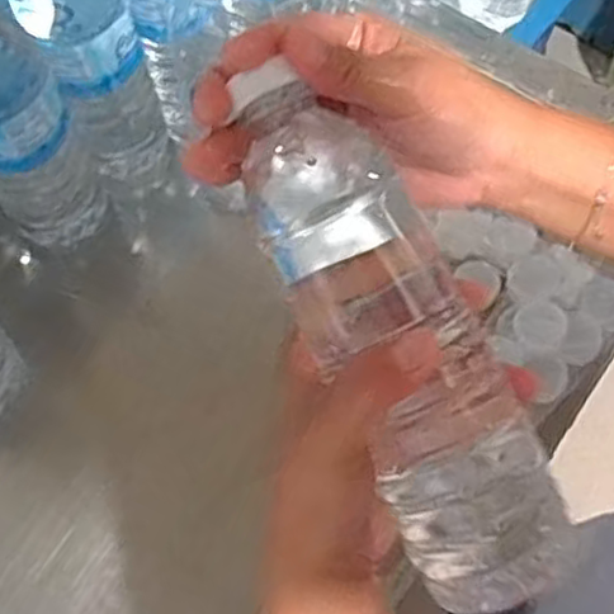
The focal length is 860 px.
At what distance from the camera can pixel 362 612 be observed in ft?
1.081

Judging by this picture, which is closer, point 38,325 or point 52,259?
point 52,259

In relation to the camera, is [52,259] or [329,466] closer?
[329,466]

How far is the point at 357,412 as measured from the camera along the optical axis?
29.0cm

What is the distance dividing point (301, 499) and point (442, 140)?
5.82 inches

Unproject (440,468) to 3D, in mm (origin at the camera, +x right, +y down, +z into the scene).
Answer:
(46, 56, 302)

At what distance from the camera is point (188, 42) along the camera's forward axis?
524mm

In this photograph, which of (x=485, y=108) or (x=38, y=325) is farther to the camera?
(x=38, y=325)

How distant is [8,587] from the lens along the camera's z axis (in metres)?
0.493

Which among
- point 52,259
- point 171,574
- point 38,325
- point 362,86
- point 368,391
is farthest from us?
point 38,325

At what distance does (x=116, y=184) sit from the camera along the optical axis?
0.594 m

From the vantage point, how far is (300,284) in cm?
34.3

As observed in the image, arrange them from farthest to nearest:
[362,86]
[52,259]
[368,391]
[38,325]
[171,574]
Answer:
[38,325] → [52,259] → [171,574] → [362,86] → [368,391]

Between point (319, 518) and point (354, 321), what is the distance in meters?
0.081

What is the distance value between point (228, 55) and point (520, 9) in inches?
18.21

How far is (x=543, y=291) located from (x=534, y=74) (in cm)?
19.2

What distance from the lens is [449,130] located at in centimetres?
33.4

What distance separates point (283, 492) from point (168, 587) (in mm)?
221

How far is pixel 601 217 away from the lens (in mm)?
367

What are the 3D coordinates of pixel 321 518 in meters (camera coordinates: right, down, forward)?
(0.005, 0.073, 0.306)

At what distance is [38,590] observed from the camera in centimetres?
49.4

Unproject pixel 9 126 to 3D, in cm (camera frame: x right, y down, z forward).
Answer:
(-15.8, -9.6, 45.8)

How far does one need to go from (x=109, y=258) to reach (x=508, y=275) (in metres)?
0.269
